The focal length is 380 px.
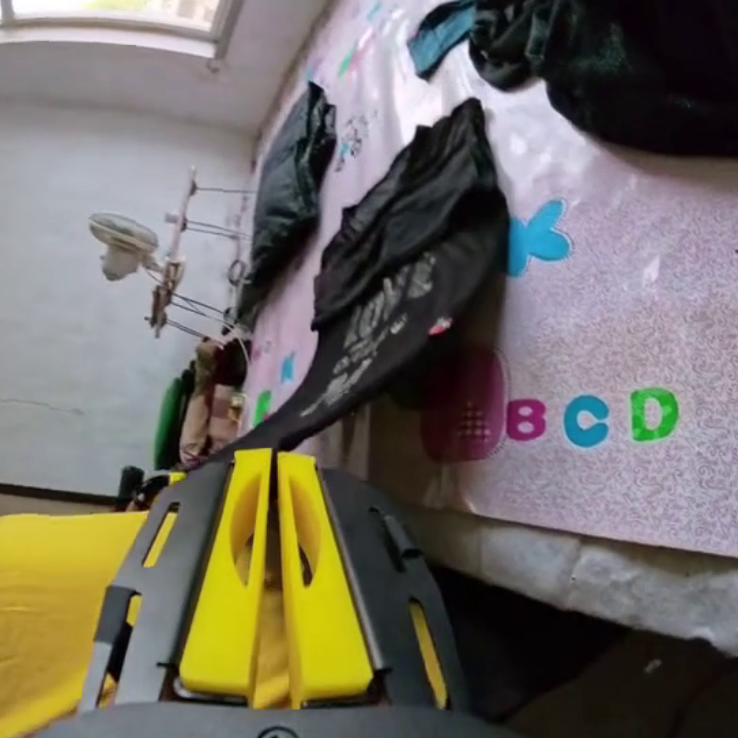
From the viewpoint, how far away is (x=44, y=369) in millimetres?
1846

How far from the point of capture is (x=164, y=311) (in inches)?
69.22

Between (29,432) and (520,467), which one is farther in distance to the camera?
(29,432)

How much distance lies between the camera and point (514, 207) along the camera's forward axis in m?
0.535

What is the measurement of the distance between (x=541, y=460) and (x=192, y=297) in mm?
2580

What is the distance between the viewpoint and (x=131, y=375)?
2.165 metres

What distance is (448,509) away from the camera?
0.499 m

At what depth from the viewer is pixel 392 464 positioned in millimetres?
622

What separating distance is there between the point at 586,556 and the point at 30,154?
3.753 metres

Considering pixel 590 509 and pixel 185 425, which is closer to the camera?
pixel 590 509

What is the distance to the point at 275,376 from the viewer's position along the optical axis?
4.271 feet

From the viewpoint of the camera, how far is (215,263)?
2618 mm

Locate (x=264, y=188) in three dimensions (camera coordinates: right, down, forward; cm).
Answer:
(-37.2, -73.2, 143.1)

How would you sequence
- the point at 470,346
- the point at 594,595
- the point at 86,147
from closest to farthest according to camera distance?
the point at 594,595 < the point at 470,346 < the point at 86,147

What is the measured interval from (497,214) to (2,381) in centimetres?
271.2

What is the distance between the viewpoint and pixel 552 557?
0.361 metres

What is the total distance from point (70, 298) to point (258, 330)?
153.0cm

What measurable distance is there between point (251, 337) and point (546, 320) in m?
1.515

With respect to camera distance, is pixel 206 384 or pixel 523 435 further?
pixel 206 384

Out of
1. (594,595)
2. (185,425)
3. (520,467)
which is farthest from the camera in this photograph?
(185,425)

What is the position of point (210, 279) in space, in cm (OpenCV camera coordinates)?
(-109.4, -67.5, 257.5)

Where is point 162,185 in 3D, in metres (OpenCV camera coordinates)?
(-1.459, -1.486, 2.521)

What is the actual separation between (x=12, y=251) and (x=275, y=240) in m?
2.166
